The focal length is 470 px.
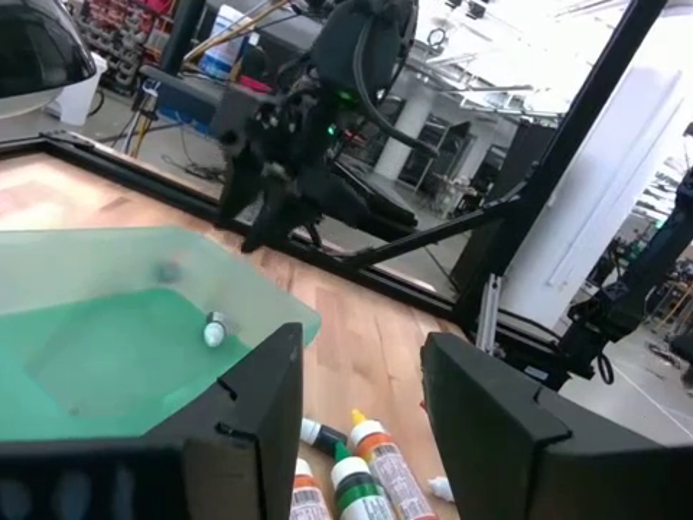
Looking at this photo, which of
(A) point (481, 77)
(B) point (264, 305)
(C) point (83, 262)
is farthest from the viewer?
(A) point (481, 77)

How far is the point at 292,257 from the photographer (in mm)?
684

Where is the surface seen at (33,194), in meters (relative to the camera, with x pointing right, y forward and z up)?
(-0.360, 0.519, 0.076)

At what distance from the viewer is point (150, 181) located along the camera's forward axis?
67.5 centimetres

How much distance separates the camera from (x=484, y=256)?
29.64 inches

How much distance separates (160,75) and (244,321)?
704 mm

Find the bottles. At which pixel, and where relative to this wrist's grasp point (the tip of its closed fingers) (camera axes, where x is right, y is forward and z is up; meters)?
(358,462), offset (0.003, 0.202, -0.116)

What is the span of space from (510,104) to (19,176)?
4.54m

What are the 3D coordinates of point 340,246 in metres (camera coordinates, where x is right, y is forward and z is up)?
(-0.012, 0.758, 0.022)

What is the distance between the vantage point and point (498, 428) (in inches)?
2.83

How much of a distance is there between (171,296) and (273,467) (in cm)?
42.0

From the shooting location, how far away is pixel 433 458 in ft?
1.35

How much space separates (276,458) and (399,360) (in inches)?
19.20

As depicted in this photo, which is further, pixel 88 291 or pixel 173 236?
pixel 173 236

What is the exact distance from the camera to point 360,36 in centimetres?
34.5

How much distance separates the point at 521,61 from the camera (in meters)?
4.28

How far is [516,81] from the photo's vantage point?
4348mm

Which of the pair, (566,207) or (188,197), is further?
(566,207)
